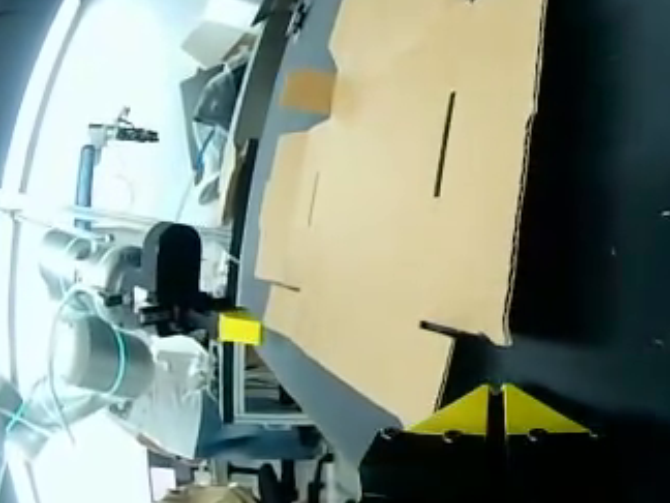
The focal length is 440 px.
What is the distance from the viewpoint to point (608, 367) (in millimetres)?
81

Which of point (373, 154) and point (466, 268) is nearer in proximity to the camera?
point (466, 268)

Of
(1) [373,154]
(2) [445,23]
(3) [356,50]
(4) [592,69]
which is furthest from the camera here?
(3) [356,50]

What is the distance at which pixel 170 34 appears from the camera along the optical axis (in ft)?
10.261

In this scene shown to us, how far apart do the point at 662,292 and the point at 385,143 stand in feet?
0.561

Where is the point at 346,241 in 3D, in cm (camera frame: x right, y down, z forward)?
(0.7, -0.6, 25.5)

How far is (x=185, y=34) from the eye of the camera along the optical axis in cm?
316.0

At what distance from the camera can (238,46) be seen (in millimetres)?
3240

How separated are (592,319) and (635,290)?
1.4cm

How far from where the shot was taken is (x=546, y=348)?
0.100 m

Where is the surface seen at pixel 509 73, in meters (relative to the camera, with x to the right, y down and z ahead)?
(0.056, -0.060, 0.128)

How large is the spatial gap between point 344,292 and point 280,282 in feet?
0.489

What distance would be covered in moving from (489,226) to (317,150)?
0.839 feet

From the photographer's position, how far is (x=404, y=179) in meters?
0.193

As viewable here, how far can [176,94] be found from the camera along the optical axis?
3.168 metres

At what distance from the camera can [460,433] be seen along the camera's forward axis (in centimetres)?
7.9

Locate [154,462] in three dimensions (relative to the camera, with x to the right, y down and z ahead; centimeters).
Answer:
(-146.3, 149.5, 276.7)

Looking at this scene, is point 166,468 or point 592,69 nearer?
point 592,69

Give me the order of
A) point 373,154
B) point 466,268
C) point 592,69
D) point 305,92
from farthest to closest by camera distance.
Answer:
1. point 305,92
2. point 373,154
3. point 466,268
4. point 592,69

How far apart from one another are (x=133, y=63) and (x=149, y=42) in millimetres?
213

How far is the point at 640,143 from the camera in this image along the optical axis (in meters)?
0.078

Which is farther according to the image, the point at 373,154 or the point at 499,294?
the point at 373,154

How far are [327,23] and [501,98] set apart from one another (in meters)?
0.419
